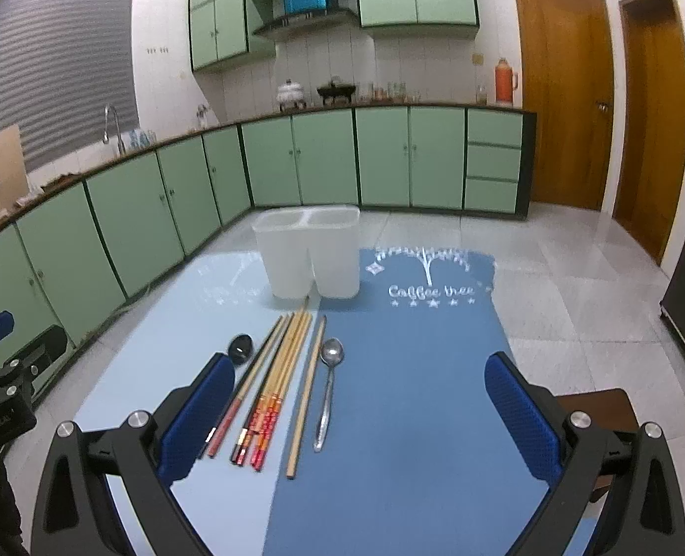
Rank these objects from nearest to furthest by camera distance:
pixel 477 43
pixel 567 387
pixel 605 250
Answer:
pixel 567 387 < pixel 605 250 < pixel 477 43

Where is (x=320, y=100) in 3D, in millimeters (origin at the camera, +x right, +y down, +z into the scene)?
(-211, -1526, 2291)

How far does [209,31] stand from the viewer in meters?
1.75

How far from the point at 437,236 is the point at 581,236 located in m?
1.08

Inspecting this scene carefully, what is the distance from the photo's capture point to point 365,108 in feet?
5.81

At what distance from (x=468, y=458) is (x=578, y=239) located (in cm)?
204.0

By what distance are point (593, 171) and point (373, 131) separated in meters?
1.97

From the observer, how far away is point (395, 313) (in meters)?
0.42

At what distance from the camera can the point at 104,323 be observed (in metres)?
1.26

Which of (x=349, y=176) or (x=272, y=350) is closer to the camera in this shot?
(x=272, y=350)

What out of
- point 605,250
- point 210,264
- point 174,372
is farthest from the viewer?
point 605,250

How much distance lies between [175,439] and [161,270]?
1.85 metres

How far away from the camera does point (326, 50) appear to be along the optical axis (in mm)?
2026

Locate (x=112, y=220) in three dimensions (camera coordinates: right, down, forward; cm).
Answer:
(-120.3, -28.7, 122.1)

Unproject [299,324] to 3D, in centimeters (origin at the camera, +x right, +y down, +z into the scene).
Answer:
(-6.0, 6.5, 42.1)

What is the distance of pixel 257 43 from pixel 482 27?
1.81 metres

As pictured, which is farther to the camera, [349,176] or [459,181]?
[349,176]

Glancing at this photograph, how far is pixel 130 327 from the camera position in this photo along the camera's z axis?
1.27 m

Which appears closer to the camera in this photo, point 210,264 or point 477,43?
point 210,264

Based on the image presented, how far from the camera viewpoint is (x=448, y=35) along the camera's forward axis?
1.63 meters

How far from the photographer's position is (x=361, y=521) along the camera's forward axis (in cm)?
19.5

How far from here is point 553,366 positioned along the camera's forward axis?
85.2 centimetres

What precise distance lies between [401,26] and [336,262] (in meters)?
2.00
